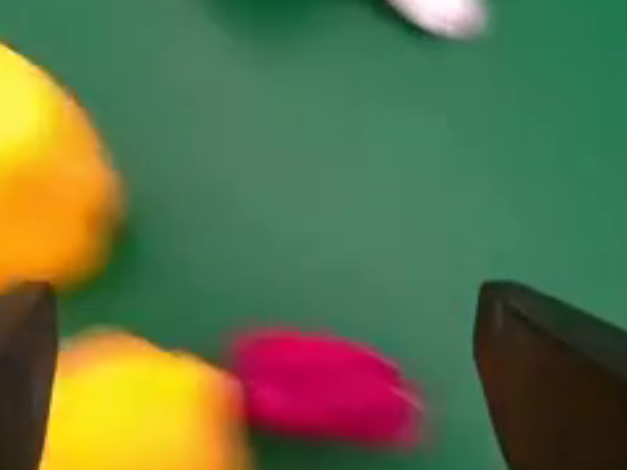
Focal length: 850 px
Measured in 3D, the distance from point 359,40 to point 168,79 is 49mm.
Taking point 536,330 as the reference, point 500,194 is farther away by 108mm.
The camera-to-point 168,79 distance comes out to 209mm.
